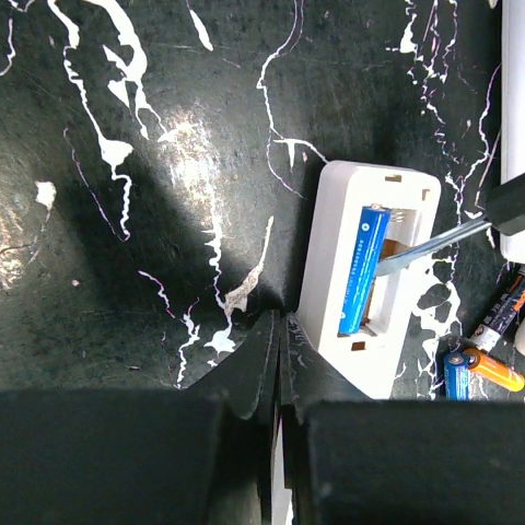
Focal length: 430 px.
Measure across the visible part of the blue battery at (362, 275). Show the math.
Actual size ≈ 4.3 cm
Edge pixels: (351, 333), (377, 206)
Size in pixels = √((377 − 351)² + (333 − 206)²) = 130 px
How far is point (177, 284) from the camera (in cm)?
13.4
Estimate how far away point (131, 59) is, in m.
0.108
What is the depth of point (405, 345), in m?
0.184
